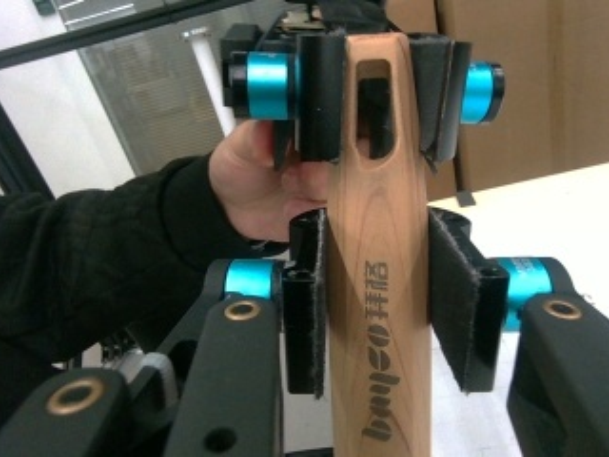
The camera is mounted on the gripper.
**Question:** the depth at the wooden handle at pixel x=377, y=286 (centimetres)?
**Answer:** Roughly 8.7 cm.

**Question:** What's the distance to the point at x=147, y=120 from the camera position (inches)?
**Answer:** Its depth is about 85.3 in.

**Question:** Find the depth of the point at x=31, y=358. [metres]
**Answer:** Maybe 0.351 m.

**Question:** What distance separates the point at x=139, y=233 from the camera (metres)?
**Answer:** 0.314 m, roughly.

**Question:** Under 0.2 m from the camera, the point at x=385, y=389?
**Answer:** yes

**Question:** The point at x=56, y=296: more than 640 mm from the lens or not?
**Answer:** no

